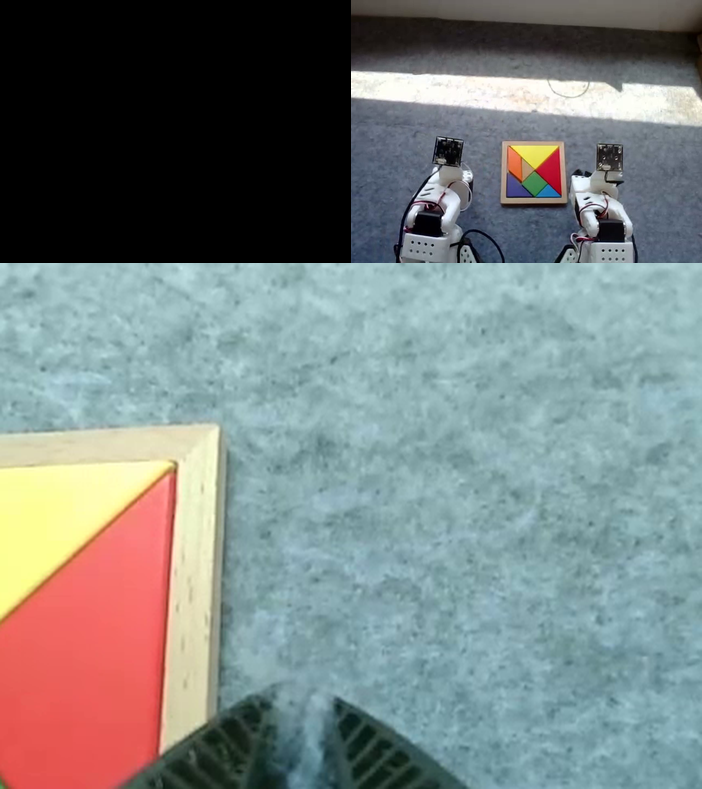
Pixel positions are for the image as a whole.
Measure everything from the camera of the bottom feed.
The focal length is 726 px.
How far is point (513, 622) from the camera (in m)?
0.16
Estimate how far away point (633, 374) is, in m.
0.18
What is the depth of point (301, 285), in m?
0.19
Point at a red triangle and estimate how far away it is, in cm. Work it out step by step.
Position in the image: (75, 672)
Endpoints: (44, 583), (160, 710)
Size in pixels = sqrt((160 - 44)^2 + (710 - 583)^2) = 172 px
Actual size: about 3.8 cm
Distance = focal length * actual size / size in pixels = 726 * 3.8 / 172 = 16.0 cm
